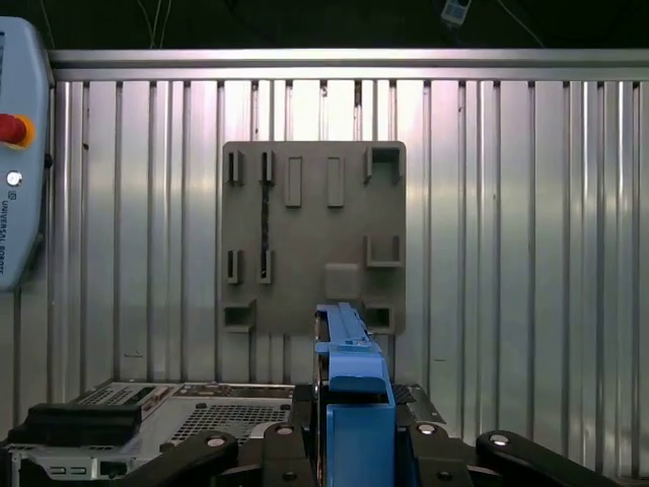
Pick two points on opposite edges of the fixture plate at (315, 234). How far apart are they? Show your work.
Physical size: about 20.9 cm
Edges: (313, 141), (313, 326)
Size in pixels = 326 - 141 = 185 px
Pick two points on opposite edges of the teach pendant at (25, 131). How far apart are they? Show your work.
Physical size: about 26.4 cm
Edges: (25, 21), (25, 266)
Size in pixels = 266 - 21 = 245 px
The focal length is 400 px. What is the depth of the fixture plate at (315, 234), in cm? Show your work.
Distance = focal length * physical size / size in pixels = 400 * 20.9 / 185 = 45.2 cm
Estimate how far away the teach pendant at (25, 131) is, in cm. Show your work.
Distance = focal length * physical size / size in pixels = 400 * 26.4 / 245 = 43.1 cm
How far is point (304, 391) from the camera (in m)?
0.153
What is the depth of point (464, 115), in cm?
46.3
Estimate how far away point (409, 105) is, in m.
0.462
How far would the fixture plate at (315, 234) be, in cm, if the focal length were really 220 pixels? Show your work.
Distance = focal length * physical size / size in pixels = 220 * 20.9 / 185 = 24.9 cm
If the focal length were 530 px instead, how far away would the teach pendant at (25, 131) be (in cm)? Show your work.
Distance = focal length * physical size / size in pixels = 530 * 26.4 / 245 = 57.1 cm
